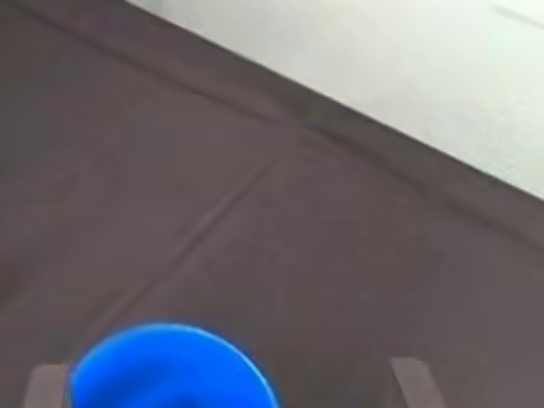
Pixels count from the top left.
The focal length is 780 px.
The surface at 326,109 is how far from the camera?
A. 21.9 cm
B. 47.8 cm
B.

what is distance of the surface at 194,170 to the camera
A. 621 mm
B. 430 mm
B.

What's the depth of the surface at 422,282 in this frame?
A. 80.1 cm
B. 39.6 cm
B.

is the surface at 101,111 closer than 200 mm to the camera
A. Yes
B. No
B.

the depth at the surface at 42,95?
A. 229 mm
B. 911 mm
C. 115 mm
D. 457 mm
D.

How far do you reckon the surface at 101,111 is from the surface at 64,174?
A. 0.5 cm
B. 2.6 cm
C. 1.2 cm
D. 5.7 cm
D.

